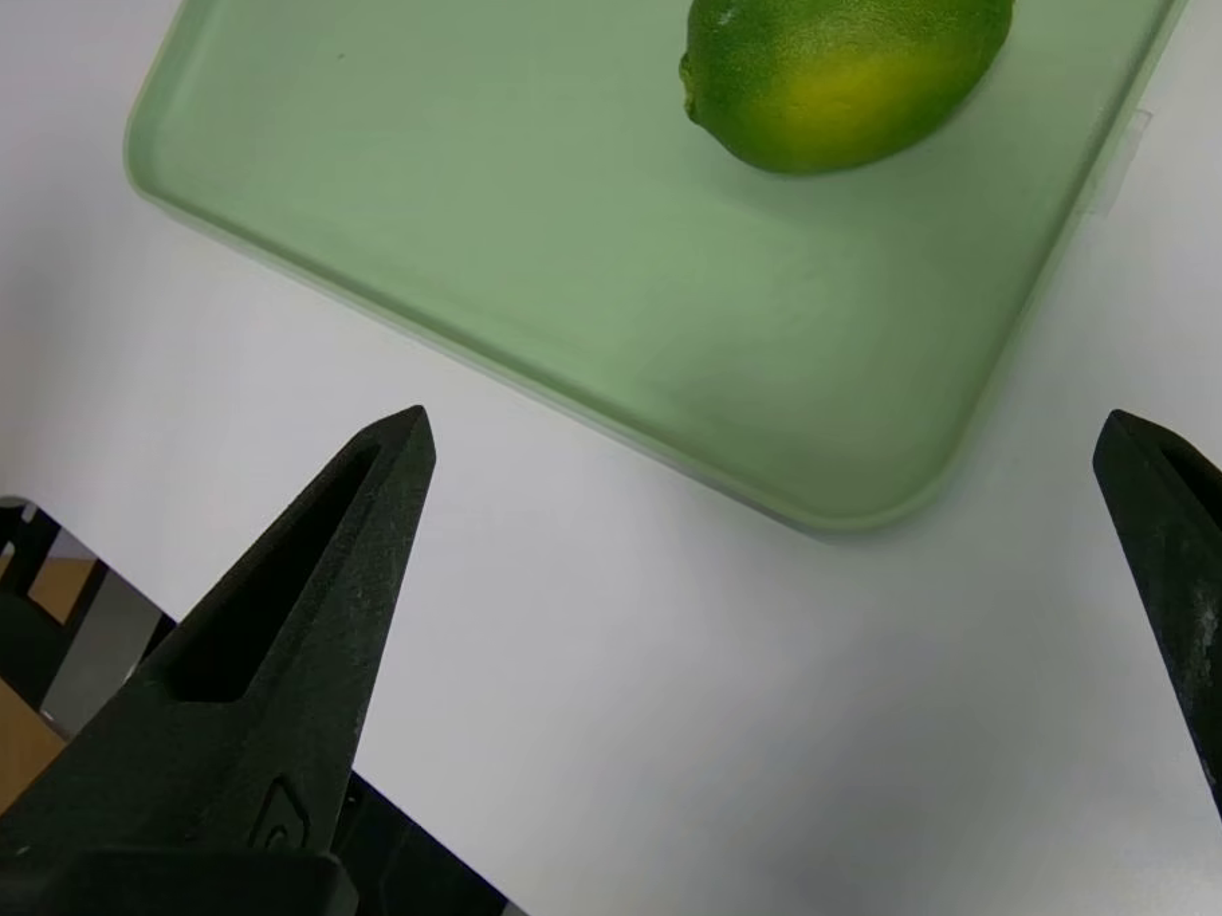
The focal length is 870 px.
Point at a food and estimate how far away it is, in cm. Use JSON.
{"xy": [830, 71], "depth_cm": 20.9}
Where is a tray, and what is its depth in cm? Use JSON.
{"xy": [431, 141], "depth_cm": 32.2}
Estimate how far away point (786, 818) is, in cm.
23.9
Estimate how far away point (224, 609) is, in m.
0.083
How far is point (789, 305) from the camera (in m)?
0.260
